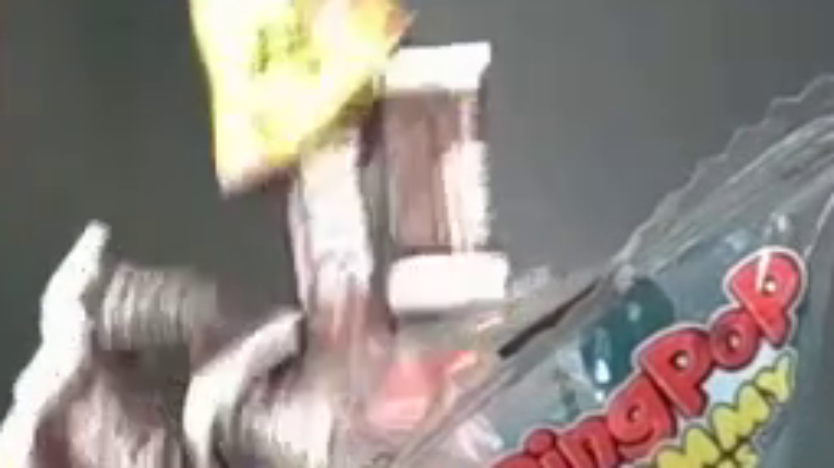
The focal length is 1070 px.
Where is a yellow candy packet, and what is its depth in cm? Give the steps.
Location: (302, 18)
Opposite edges: (207, 69), (401, 37)
Size in pixels = √((401 - 207)² + (69 - 37)²) = 197 px
Real size ≈ 5.7 cm
Distance from the camera = focal length × real size / size in pixels = 1070 × 5.7 / 197 = 31.0 cm
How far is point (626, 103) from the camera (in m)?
0.31
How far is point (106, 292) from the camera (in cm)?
28.8
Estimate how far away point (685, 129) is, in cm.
30.9
